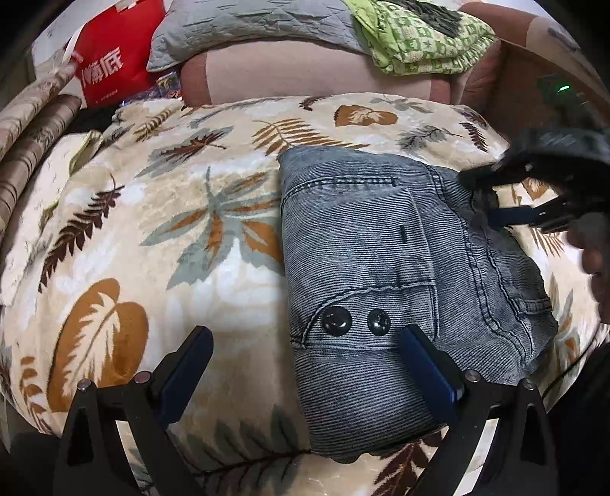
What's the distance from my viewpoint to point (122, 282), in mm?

157 mm.

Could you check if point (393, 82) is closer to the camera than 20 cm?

No.

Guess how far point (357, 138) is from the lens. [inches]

11.8 in.

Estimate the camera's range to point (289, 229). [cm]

14.5 cm.

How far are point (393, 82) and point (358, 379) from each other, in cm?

68.7 cm.

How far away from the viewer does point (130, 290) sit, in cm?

15.3 cm.

